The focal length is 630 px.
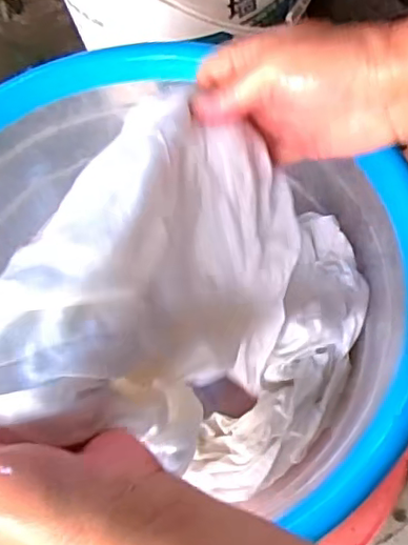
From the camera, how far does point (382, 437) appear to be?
354 millimetres

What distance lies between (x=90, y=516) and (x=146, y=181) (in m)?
0.161

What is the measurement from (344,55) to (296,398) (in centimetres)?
23.0

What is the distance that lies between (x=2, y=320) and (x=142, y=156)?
10.9cm

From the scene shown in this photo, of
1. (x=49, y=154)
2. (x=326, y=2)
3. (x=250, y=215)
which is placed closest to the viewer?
(x=250, y=215)

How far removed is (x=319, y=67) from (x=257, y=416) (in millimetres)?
231

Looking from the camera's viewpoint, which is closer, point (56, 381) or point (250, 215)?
point (56, 381)

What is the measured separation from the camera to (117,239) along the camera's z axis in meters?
0.305

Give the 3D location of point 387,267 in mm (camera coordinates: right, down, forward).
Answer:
(127, -3, 439)

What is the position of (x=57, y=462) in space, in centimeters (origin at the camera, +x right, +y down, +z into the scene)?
(-5.9, 7.7, 25.0)

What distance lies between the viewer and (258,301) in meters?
0.414

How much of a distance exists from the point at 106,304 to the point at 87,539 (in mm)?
111

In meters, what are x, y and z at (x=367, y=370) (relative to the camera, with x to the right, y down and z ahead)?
(0.115, 0.069, 0.439)

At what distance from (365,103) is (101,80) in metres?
0.251

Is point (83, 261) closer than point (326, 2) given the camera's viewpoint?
Yes

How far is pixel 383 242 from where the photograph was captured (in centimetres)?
44.5

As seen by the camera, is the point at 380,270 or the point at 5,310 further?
the point at 380,270

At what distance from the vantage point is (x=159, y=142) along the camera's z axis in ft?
1.079

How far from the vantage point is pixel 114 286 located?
0.997 ft

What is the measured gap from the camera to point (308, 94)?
324 millimetres

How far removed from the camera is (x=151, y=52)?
0.503m

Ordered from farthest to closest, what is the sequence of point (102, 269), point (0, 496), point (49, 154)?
point (49, 154), point (102, 269), point (0, 496)

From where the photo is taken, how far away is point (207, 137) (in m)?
0.355
